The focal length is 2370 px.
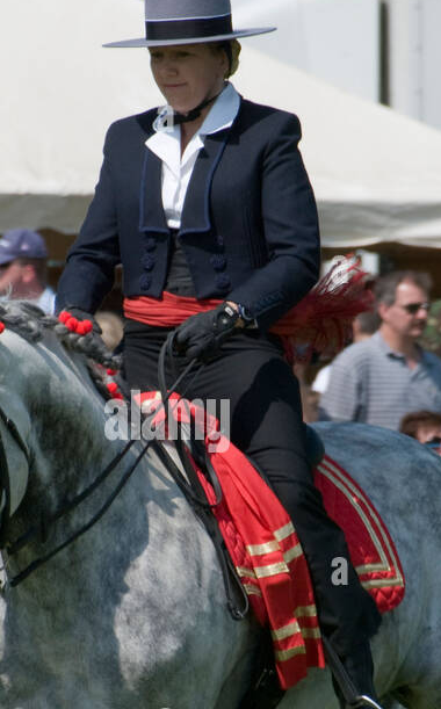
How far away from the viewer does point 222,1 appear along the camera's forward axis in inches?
256

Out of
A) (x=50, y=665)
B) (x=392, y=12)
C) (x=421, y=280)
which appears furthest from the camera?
(x=392, y=12)

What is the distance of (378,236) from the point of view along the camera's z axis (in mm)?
14747

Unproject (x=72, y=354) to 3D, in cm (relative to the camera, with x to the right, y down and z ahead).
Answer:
(-39, 0, 620)

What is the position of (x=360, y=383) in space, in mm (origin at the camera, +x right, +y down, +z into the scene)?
(765, 159, 12983)

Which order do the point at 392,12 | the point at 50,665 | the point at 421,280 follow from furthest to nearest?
1. the point at 392,12
2. the point at 421,280
3. the point at 50,665

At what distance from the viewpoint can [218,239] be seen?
6.53 meters

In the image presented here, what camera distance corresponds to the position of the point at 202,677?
6.14 metres

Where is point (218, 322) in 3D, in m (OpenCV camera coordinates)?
(0.00, -0.08, 6.17)

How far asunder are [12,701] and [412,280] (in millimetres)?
7283

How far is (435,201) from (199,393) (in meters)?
8.36

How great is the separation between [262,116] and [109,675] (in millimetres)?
1666

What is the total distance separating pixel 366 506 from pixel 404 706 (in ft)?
2.90

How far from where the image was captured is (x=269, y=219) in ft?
21.3

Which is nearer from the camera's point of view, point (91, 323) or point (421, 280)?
point (91, 323)

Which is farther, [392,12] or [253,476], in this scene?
[392,12]

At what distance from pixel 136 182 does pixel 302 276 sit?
56cm

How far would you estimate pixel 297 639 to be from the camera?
20.8 ft

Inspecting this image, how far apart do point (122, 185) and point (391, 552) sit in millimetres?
1327

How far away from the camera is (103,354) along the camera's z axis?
6292mm

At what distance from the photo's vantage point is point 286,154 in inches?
258

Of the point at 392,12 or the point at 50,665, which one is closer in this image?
the point at 50,665

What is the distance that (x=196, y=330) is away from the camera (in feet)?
20.2
